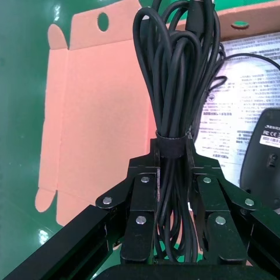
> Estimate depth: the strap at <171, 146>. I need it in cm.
~14.4 cm
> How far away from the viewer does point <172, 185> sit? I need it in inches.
~6.0 in
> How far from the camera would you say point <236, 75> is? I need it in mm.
~260 mm
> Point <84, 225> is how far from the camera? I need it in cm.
~9.7 cm
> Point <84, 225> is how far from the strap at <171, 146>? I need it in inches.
~2.7 in
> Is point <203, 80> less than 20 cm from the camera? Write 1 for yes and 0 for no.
1
